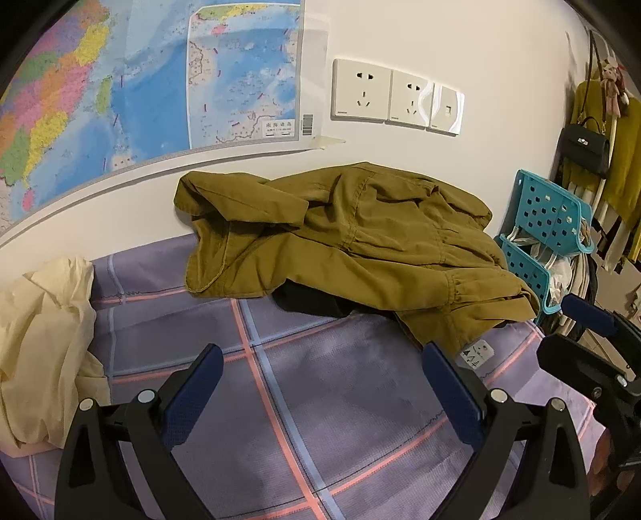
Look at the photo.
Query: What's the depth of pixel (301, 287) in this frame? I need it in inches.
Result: 9.5 in or so.
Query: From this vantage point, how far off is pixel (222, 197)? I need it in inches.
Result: Pixel (222, 197) sits about 8.9 in away.
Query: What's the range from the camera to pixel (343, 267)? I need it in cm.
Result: I'd say 23.9 cm.
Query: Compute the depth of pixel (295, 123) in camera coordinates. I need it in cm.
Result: It's about 24.6 cm away.
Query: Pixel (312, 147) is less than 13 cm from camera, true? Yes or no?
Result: No.
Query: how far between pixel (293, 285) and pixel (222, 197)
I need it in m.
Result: Around 0.115 m.
